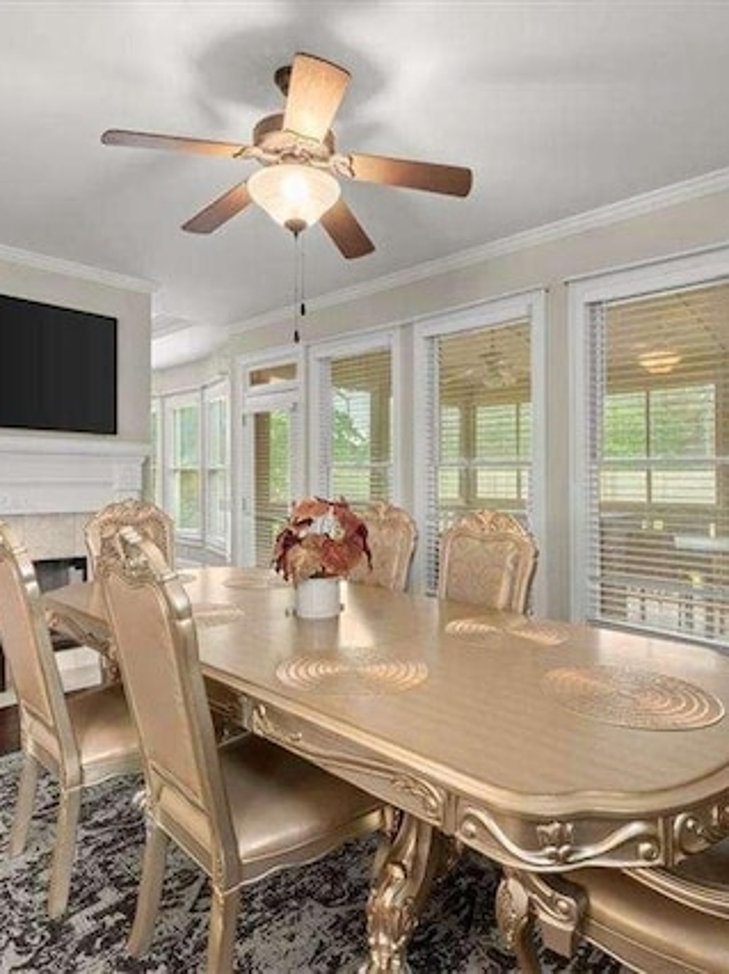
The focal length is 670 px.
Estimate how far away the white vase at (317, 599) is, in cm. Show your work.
Opposite edges: (293, 599), (341, 599)
Actual span ≈ 16.1 cm
Span in the image = 341 − 293 = 48 px
Depth = focal length × actual span / span in the image = 670 × 16.1 / 48 = 224.7 cm
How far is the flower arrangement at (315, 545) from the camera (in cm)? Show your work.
Opposite edges: (272, 553), (371, 553)
Actual span ≈ 32.4 cm
Span in the image = 371 − 272 = 99 px
Depth = focal length × actual span / span in the image = 670 × 32.4 / 99 = 219.3 cm
